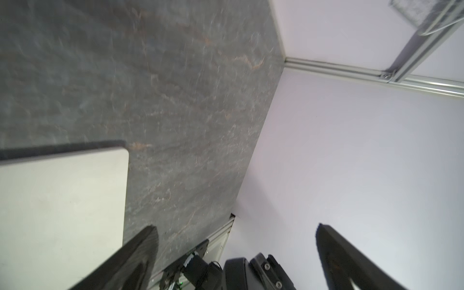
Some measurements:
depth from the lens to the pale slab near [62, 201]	0.185 meters
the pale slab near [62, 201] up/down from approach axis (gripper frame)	down 0.051 meters
